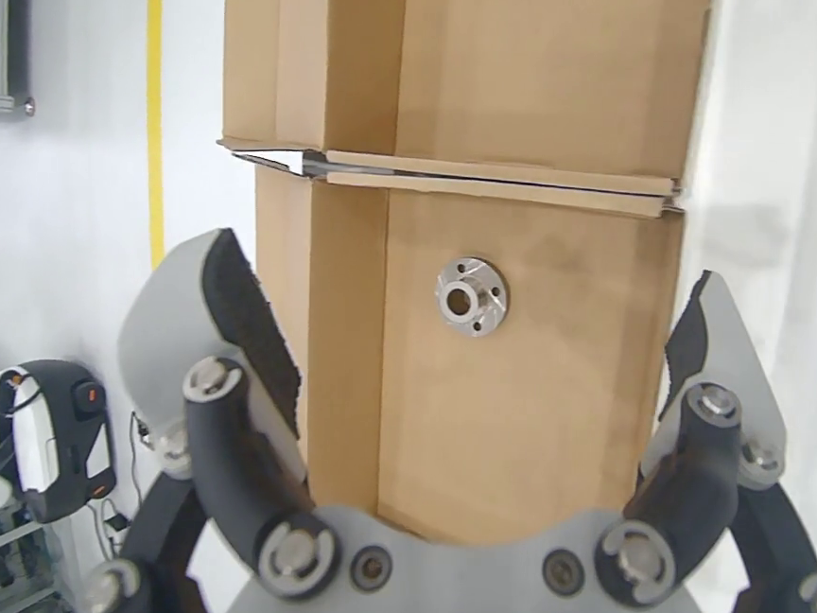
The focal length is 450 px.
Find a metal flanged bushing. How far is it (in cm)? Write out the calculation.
Pixel: (470, 290)
Opposite edges: (472, 257), (472, 336)
Span in the image = 336 - 257 = 79 px
Real span ~ 5.5 cm
Depth = focal length * real span / span in the image = 450 * 5.5 / 79 = 31.3 cm
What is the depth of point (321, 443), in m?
0.344
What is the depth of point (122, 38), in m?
1.686
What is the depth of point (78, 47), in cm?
185.9
